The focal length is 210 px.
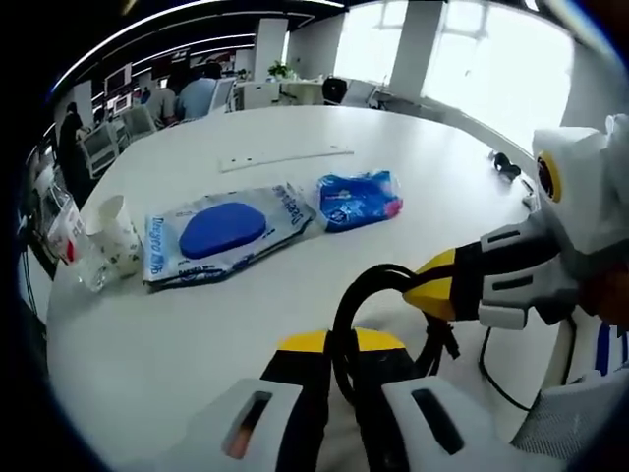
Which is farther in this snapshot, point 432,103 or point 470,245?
point 432,103

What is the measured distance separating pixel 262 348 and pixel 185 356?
0.250ft

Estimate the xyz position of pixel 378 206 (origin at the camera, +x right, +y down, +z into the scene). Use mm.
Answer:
(64, -50, 293)

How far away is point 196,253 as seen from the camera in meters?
0.191

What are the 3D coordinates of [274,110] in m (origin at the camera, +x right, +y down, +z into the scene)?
(-0.246, -0.542, 0.711)

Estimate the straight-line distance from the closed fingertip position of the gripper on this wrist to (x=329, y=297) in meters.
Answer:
0.073

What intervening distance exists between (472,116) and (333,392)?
2.724 metres

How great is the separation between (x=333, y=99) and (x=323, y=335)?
8.255ft

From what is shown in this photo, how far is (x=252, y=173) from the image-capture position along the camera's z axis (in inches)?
13.22

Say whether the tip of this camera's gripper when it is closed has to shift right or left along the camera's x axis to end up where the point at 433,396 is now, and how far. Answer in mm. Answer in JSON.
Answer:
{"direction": "right", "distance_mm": 35}

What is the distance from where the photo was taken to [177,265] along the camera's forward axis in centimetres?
17.6

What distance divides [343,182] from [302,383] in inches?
10.17

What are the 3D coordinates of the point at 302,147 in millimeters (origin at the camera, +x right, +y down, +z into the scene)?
(-73, -217, 438)

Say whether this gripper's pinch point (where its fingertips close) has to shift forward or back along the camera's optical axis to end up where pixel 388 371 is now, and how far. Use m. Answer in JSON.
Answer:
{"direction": "back", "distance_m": 0.059}

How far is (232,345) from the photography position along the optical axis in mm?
148

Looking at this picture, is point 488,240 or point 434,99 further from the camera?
point 434,99

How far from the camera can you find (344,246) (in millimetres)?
246

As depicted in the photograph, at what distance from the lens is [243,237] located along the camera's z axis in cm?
21.7

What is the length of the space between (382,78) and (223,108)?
243.4 centimetres

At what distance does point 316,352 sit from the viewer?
0.264 feet

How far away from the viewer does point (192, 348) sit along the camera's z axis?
13.5 cm

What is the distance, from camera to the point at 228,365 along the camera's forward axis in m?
0.135

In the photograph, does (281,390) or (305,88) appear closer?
(281,390)

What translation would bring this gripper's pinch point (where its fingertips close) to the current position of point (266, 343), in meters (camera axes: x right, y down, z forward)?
(-0.055, 0.036, 0.031)

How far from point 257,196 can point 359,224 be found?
145mm

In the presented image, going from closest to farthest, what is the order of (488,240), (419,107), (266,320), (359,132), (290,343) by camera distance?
(290,343), (488,240), (266,320), (359,132), (419,107)

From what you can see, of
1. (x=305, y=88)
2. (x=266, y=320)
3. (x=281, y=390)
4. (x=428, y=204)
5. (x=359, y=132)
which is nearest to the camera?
(x=281, y=390)
